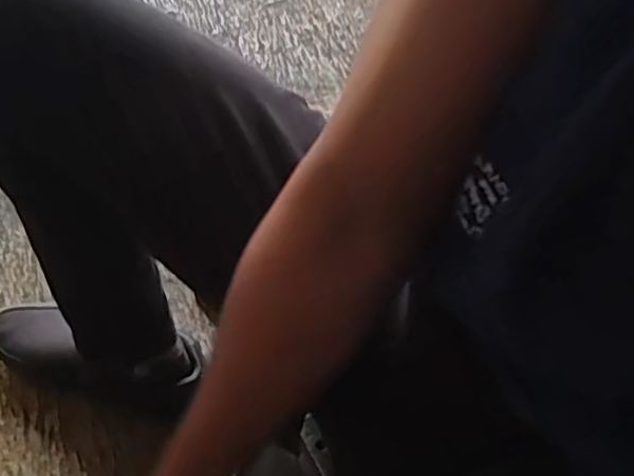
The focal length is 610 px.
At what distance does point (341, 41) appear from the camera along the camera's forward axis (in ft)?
3.654

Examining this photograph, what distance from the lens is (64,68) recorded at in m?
0.401

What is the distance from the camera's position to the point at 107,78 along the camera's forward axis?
41.7 centimetres

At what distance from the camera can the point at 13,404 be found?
64.1 cm

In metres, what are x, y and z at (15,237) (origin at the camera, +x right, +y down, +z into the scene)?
(-0.399, -0.001, 0.749)

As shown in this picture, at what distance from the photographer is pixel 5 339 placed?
62.7 cm

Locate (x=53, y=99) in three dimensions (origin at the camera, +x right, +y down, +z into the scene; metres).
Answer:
(-0.188, -0.099, 0.409)

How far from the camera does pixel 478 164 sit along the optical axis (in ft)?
0.914

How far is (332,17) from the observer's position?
3.762 feet

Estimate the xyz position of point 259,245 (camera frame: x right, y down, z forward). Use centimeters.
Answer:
(-3.5, 0.5, 35.5)

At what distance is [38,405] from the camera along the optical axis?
64.8 cm

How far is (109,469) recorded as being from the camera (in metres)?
0.636
